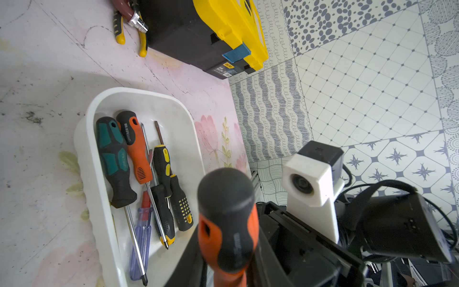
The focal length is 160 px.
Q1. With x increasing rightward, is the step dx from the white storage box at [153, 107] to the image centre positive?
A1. yes

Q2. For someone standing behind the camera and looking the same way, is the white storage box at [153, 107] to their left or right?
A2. left

